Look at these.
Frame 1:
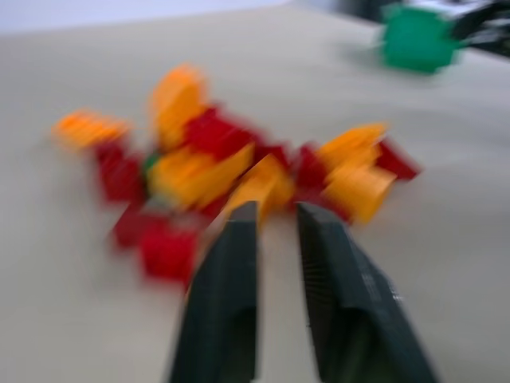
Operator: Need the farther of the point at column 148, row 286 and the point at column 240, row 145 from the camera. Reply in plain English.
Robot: The point at column 240, row 145 is the farther one.
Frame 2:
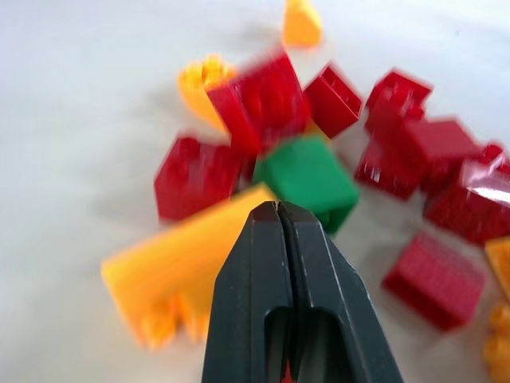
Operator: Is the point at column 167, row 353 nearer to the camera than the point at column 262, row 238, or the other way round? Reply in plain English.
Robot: The point at column 262, row 238 is closest.
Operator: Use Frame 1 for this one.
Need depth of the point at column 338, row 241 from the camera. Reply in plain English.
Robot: About 72 millimeters.
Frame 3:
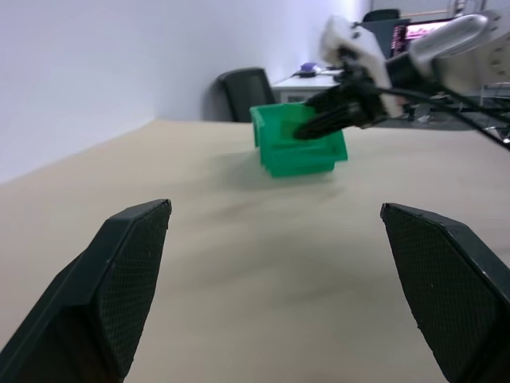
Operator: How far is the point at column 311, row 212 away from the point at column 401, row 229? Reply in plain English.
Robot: Best guess: 260 millimeters.
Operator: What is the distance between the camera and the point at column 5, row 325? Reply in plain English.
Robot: Roughly 240 millimeters from the viewpoint.
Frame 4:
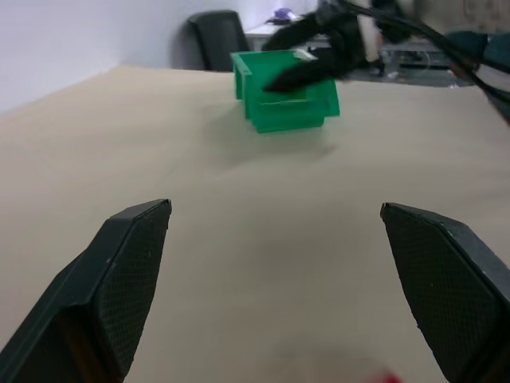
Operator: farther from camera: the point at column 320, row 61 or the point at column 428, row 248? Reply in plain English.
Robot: The point at column 320, row 61 is farther.
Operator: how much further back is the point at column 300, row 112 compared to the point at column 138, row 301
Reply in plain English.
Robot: by 334 millimeters
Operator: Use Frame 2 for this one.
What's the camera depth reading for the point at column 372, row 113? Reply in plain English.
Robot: 196 millimeters, roughly.
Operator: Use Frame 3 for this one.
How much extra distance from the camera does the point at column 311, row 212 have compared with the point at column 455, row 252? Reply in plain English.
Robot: Around 284 millimeters deeper.
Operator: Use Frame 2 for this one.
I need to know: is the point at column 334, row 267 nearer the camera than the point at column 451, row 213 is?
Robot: yes
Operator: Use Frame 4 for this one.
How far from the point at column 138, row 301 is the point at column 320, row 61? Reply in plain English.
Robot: I'd say 302 millimeters.
